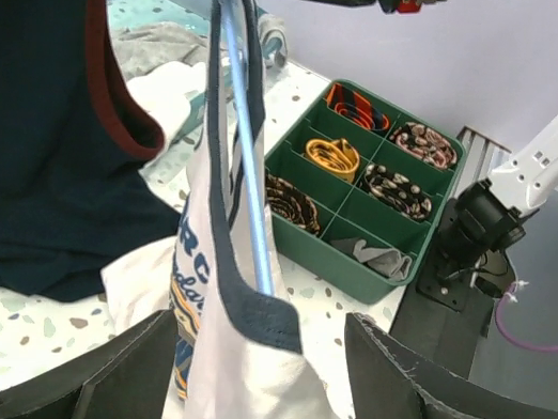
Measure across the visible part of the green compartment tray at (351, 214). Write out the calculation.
Actual span ≈ 23.7 cm
Edge pixels: (273, 148), (433, 232)
Span in pixels = √((433 − 273)² + (232 − 148)²) = 181 px
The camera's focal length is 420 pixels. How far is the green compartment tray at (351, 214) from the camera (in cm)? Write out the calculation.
Distance = focal length × actual span / span in pixels = 420 × 23.7 / 181 = 55.0 cm
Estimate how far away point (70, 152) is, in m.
0.43
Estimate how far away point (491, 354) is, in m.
0.55
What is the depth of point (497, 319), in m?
0.58
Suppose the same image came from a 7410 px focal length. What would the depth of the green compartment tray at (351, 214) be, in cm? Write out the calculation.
Distance = focal length × actual span / span in pixels = 7410 × 23.7 / 181 = 970.3 cm
